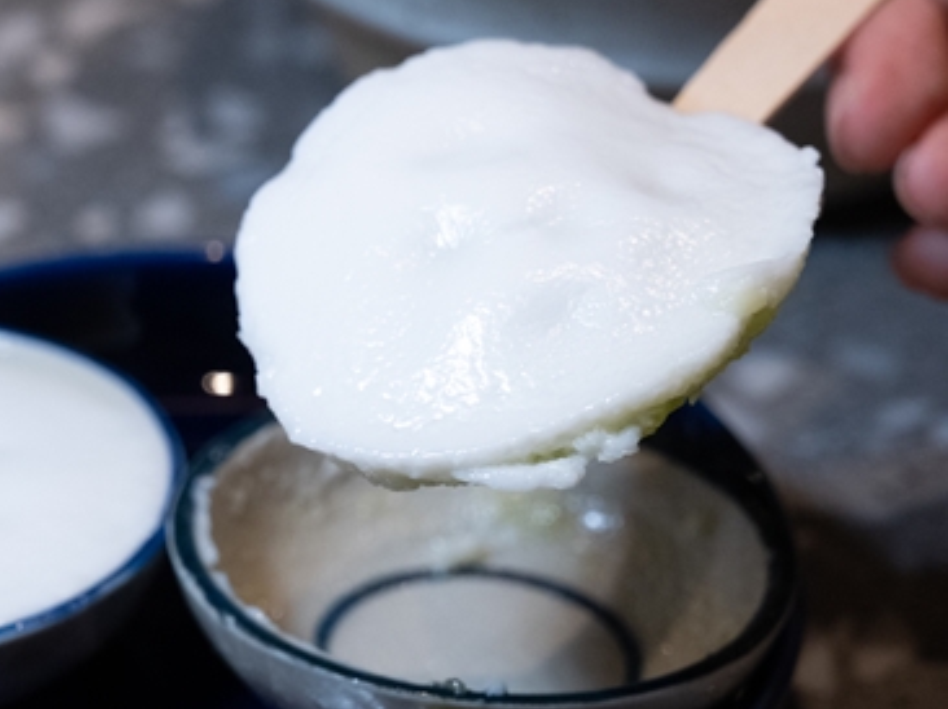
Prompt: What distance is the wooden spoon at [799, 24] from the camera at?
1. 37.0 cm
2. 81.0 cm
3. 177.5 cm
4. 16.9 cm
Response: 1.

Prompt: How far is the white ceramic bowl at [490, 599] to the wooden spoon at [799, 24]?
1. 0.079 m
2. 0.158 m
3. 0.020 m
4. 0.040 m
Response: 1.

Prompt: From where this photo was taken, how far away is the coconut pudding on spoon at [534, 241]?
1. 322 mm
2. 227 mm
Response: 1.

